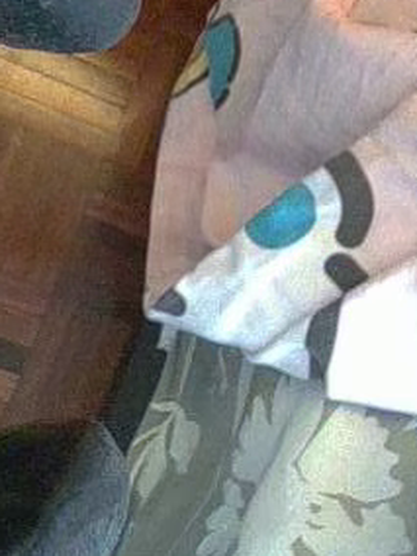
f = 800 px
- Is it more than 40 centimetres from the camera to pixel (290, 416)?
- No
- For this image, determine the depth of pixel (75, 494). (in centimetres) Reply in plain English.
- 8.8 centimetres.
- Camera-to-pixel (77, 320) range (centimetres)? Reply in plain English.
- Estimated at 64.9 centimetres.
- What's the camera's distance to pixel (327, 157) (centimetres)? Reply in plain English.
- It's 24.8 centimetres away.
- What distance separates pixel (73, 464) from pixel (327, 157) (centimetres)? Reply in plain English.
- About 17.4 centimetres, straight-line.
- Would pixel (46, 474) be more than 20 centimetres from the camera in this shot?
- No
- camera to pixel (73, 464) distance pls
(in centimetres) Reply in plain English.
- The camera is 9.3 centimetres from pixel (73, 464).
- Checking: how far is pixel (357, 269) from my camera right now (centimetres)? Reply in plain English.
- Pixel (357, 269) sits about 23.4 centimetres away.
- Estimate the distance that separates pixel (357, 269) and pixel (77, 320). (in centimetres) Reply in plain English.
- They're about 44.4 centimetres apart.
